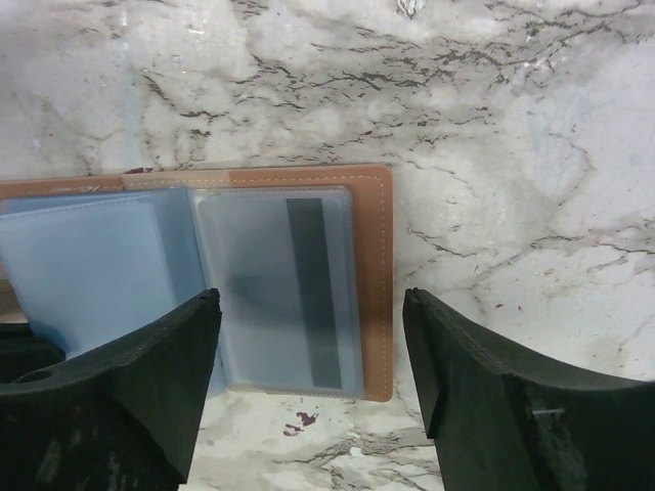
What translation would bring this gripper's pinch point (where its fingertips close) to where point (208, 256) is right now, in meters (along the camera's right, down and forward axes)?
(-0.042, -0.016, 0.008)

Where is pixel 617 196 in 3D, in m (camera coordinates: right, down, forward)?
(0.110, -0.020, 0.151)

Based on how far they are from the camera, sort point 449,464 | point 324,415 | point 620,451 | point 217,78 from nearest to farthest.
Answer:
point 620,451 < point 449,464 < point 217,78 < point 324,415

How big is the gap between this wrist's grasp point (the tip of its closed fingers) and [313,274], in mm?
10

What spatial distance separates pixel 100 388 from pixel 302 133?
0.343ft

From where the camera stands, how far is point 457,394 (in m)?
0.10

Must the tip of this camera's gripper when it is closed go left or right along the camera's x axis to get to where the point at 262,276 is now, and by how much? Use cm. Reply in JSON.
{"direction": "left", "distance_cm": 2.0}

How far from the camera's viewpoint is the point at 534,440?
0.06 meters

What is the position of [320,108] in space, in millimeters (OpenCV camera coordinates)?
(-4, -50, 143)

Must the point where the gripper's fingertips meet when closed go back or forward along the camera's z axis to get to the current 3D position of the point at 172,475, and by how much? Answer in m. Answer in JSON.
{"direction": "back", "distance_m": 0.044}

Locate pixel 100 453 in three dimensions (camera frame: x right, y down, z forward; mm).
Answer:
(-43, 38, 74)

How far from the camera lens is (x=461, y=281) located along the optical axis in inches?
6.59

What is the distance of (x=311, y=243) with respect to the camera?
0.478ft

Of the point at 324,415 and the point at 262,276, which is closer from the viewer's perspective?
the point at 262,276

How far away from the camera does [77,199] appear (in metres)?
0.15

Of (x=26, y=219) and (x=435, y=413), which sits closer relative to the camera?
(x=435, y=413)

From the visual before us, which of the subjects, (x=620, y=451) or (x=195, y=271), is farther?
(x=195, y=271)

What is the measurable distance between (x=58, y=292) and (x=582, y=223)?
20.5 cm

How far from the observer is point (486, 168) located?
149 mm

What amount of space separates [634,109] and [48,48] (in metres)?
0.21

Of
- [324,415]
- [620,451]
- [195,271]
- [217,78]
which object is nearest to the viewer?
[620,451]

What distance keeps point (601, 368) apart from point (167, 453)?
18.5 cm

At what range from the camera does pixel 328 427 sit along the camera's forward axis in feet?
0.66

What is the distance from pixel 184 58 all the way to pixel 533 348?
0.18 m

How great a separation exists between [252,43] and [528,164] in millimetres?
108

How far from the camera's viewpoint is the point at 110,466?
0.08 m

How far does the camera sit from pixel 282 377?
0.18m
